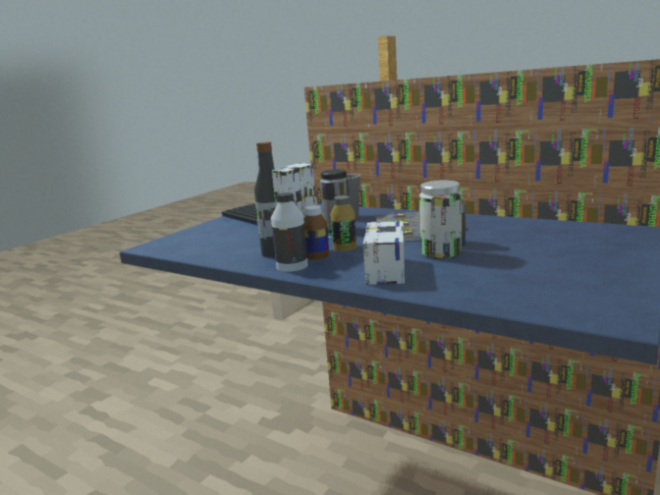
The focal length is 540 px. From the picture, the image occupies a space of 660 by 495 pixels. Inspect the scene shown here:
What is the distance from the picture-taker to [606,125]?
1.343 meters

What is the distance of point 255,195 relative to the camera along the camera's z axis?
1.088 meters

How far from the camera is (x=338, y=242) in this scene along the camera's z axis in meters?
1.115

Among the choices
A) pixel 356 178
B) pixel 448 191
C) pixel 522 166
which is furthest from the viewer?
pixel 522 166

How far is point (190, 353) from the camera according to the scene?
8.800ft

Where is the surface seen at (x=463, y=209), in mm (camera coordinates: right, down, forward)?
(261, -74, 1072)

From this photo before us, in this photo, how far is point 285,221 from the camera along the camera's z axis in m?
0.994

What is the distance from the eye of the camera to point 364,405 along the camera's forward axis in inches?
80.31

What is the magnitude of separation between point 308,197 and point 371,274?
0.846 ft

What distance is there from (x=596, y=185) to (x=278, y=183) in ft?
2.778

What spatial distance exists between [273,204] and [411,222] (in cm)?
35.1

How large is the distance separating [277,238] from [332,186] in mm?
258

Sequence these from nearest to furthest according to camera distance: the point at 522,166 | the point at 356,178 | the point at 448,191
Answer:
the point at 448,191, the point at 356,178, the point at 522,166

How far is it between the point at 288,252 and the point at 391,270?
0.680 feet

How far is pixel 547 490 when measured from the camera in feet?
5.451

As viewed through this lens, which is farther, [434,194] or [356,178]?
[356,178]

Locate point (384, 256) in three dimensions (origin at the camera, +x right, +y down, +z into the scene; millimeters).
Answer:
(91, 16, 910)

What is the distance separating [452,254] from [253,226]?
0.555 meters

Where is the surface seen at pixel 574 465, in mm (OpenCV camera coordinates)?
(731, 652, 1648)

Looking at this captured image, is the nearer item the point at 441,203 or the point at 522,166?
the point at 441,203

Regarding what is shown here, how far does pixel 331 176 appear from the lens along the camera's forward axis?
1.211 meters

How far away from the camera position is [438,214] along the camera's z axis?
99.4 cm
